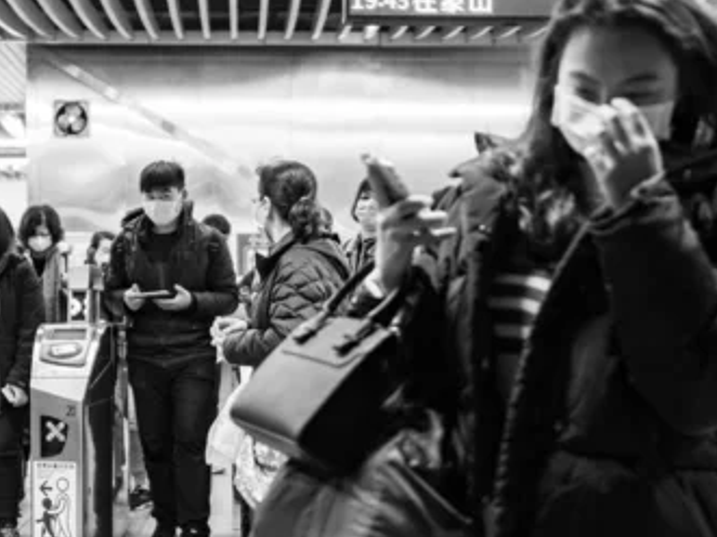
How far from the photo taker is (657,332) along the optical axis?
1166 mm

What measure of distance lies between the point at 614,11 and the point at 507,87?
915 cm

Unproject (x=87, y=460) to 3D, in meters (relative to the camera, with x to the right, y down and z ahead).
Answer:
(-1.10, 0.78, 4.51)

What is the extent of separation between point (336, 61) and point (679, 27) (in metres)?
9.05

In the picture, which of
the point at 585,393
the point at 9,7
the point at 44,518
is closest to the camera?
the point at 585,393

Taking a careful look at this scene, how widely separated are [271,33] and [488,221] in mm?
8914

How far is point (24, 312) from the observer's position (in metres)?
4.84

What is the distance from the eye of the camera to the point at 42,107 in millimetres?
9971

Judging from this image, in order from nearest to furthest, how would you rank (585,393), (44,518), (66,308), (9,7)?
(585,393)
(44,518)
(66,308)
(9,7)

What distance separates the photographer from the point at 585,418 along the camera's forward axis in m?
1.23

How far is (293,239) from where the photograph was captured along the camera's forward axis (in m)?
3.45

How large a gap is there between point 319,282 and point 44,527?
5.92 feet

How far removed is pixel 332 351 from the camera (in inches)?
55.7

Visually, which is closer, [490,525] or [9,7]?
[490,525]

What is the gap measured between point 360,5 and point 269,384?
3.64 m

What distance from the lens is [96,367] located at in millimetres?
4624

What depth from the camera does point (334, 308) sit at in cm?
166

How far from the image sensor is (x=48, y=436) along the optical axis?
4.43 metres

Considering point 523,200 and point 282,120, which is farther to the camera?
point 282,120

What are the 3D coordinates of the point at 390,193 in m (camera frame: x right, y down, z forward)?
(0.04, -0.09, 1.46)

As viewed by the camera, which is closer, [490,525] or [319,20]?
[490,525]

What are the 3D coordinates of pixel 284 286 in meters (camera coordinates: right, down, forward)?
(-0.22, 0.06, 3.38)

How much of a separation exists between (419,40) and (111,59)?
2.71m
